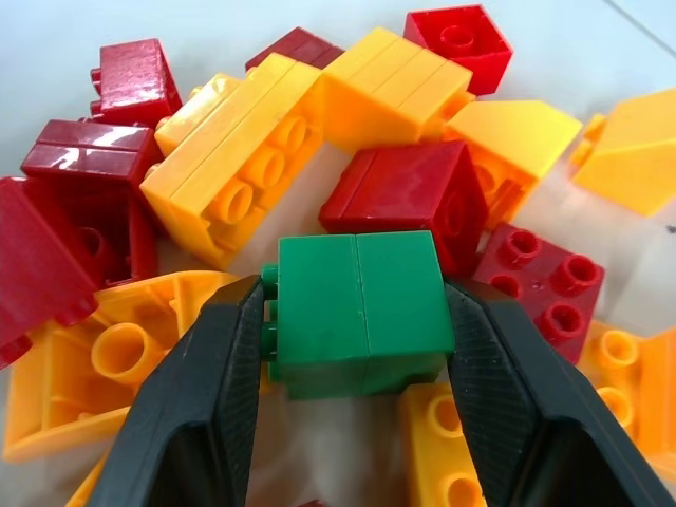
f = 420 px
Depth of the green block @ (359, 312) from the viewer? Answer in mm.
Around 86 mm
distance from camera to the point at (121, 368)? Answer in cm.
Around 9.2 cm
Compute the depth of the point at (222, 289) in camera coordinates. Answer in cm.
Around 8.9 cm
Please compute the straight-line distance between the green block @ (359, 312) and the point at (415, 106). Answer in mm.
Around 65 mm
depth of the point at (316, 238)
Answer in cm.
Around 9.6 cm
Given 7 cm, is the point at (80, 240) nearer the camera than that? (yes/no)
No
